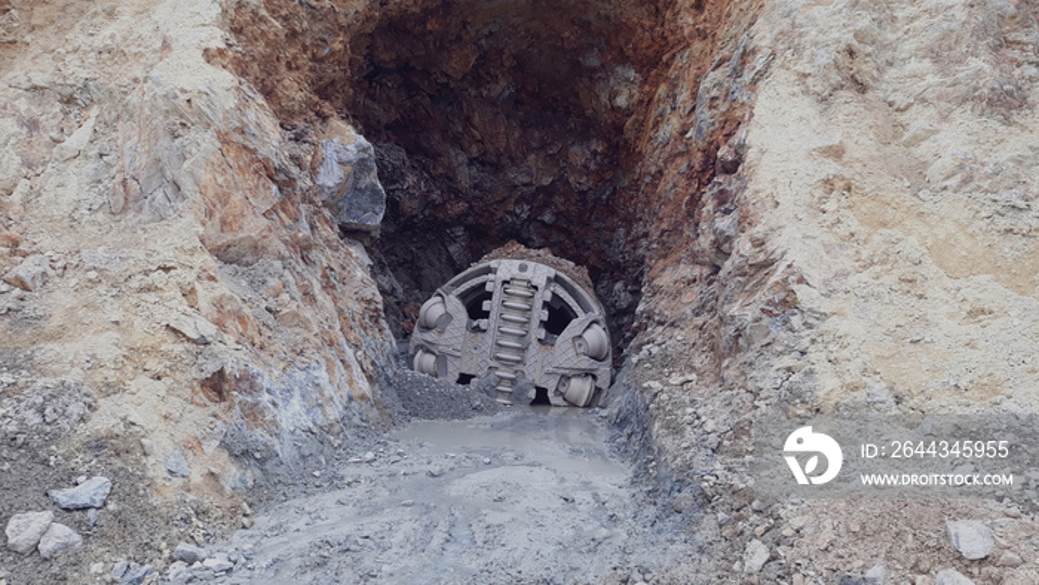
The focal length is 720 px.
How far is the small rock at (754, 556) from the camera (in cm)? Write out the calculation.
Edge pixels: (756, 538), (756, 573)
Real size ≈ 18.4 cm
Size in pixels = 573 - 538 = 35 px
Depth = focal length × real size / size in pixels = 720 × 18.4 / 35 = 378.5 cm
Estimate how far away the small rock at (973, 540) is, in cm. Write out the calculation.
Edge pixels: (949, 540), (994, 540)
Real size ≈ 21.4 cm
Size in pixels = 994 - 949 = 45 px
Depth = focal length × real size / size in pixels = 720 × 21.4 / 45 = 342.4 cm
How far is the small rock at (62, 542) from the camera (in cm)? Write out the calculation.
Edge pixels: (39, 554), (81, 536)
Real size ≈ 23.4 cm
Size in pixels = √((81 - 39)² + (554 - 536)²) = 46 px
Depth = focal length × real size / size in pixels = 720 × 23.4 / 46 = 366.3 cm
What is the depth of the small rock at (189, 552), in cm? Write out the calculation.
Edge pixels: (174, 549), (204, 558)
Real size ≈ 17.6 cm
Size in pixels = √((204 - 174)² + (558 - 549)²) = 31 px
Depth = focal length × real size / size in pixels = 720 × 17.6 / 31 = 408.8 cm
